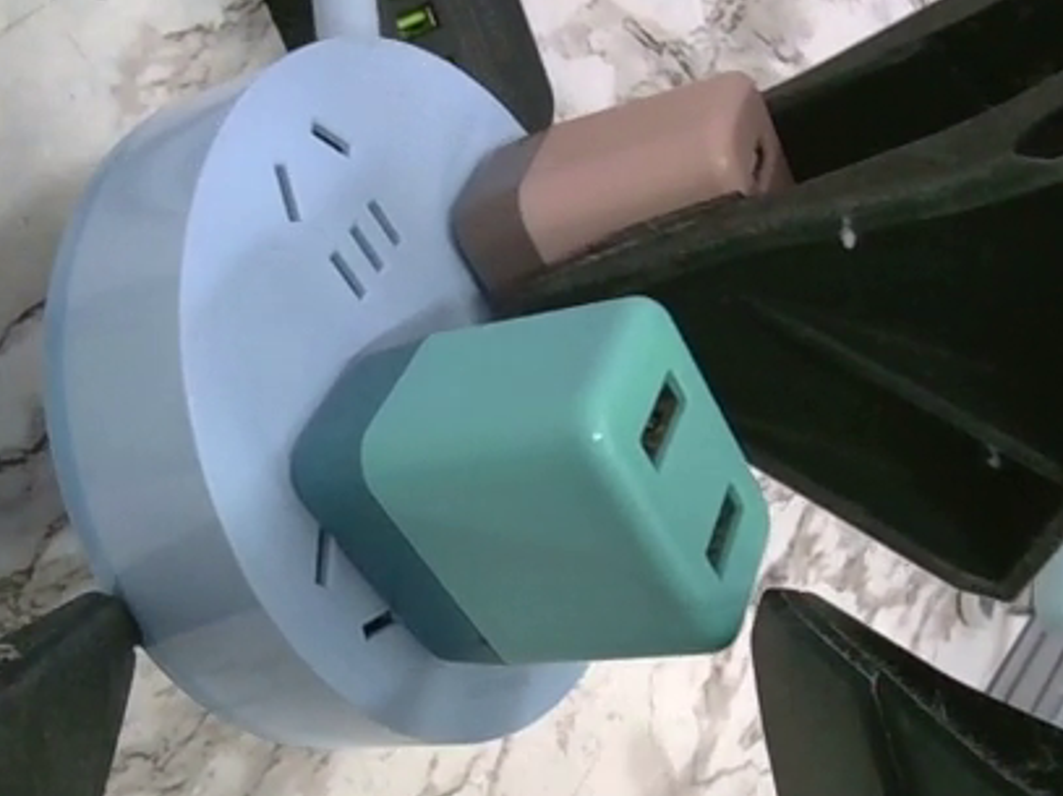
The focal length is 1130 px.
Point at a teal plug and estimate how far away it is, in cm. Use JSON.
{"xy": [526, 484], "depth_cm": 12.3}
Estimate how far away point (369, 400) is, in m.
0.139
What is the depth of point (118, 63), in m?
0.231
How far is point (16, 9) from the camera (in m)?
0.215
